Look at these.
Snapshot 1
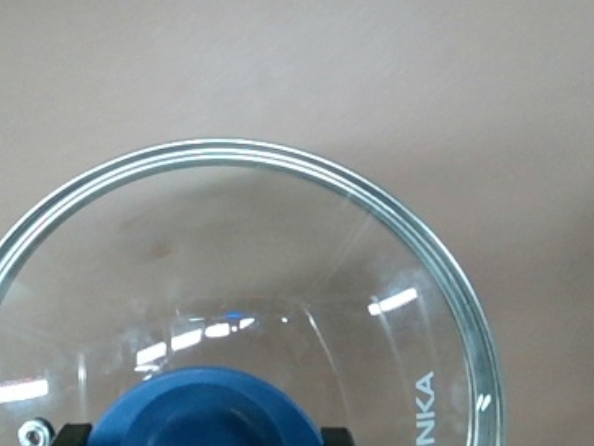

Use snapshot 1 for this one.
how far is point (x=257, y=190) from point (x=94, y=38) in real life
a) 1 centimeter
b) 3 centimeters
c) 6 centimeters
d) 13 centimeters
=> d)
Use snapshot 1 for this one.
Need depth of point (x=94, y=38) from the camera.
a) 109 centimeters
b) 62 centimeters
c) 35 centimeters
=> c)
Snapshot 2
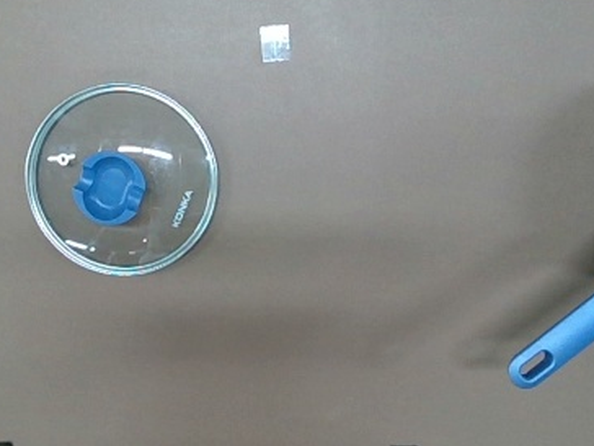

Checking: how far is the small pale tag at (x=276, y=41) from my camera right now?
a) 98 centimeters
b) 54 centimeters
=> b)
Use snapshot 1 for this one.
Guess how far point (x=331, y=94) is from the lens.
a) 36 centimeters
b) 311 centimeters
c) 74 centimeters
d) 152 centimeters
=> a)
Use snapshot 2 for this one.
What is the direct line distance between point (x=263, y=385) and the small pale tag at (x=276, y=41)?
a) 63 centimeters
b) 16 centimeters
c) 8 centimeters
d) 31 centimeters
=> d)
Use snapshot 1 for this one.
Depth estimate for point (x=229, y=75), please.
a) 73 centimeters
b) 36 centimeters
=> b)
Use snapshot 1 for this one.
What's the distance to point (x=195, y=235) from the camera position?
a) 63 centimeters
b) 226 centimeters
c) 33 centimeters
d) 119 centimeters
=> c)
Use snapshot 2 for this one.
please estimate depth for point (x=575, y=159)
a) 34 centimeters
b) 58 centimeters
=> b)
